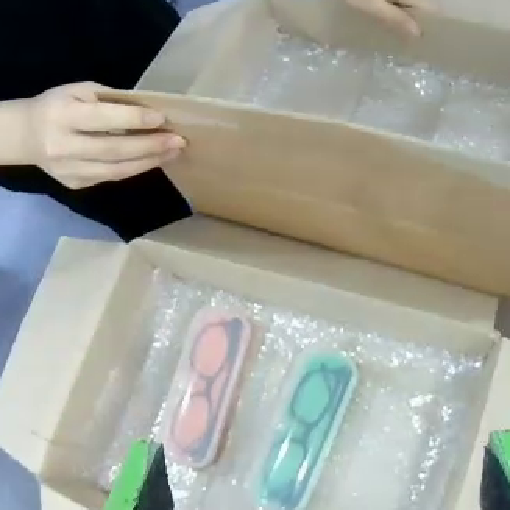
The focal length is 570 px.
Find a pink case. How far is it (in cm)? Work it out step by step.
Location: (216, 347)
Opposite edges: (185, 464), (224, 311)
Apparent size = sqrt((224 - 185)**2 + (464 - 311)**2) = 158 px
Actual size ~ 15.7 cm
Depth = focal length * actual size / apparent size = 570 * 15.7 / 158 = 56.6 cm
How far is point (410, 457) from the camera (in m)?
0.49
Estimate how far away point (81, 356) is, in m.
0.51
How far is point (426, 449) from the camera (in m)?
0.48
